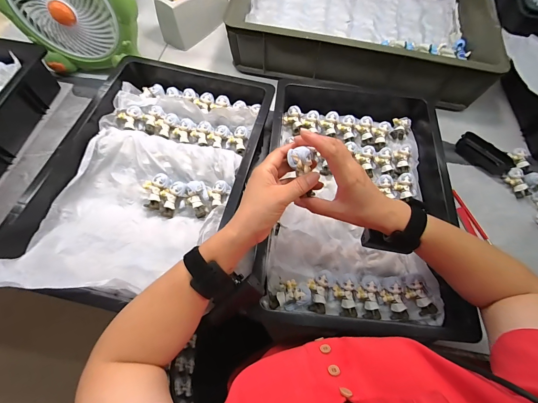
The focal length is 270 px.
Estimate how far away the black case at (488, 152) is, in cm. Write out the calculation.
Opposite edges: (458, 140), (509, 171)
True size ≈ 12.1 cm
Size in pixels = √((509 - 458)² + (171 - 140)²) = 60 px
Distance from the camera = focal length × true size / size in pixels = 270 × 12.1 / 60 = 54.5 cm
